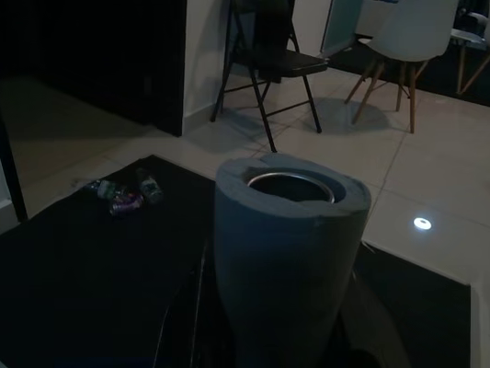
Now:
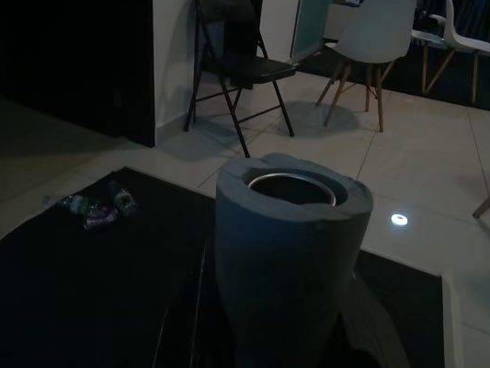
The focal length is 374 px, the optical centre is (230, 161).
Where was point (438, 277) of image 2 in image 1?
[466, 285]
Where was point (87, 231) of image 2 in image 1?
[113, 216]
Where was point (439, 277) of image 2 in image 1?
[468, 286]
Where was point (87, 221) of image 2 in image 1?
[114, 206]
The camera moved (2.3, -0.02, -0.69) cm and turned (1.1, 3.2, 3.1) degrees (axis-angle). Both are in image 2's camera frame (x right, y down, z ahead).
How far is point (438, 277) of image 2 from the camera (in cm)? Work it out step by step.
In image 1: (466, 285)
Lens distortion: small
With the camera's turn undone = (466, 285) rotated by (-1.1, -3.2, -3.1) degrees = (445, 277)
Disparity in x = 445 - 438 = 7 px, too small to triangulate
Depth by eye ≈ 130.0 cm
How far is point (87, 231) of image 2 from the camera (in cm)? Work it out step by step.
In image 1: (113, 216)
Lens distortion: small
With the camera's turn undone = (113, 216) rotated by (-1.1, -3.2, -3.1) degrees = (93, 231)
Disparity in x = 93 - 87 = 6 px, too small to triangulate
Depth by eye ≈ 137.0 cm
